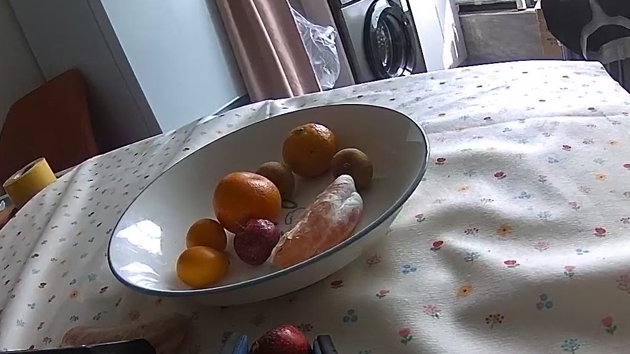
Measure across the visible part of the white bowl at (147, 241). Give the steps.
True span ≈ 18.8 cm
Opposite edges: (115, 275), (426, 141)
Apparent span = sqrt((426 - 115)^2 + (275 - 141)^2) = 339 px
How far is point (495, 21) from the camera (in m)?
2.151
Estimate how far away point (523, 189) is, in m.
0.226
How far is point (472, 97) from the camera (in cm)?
35.3
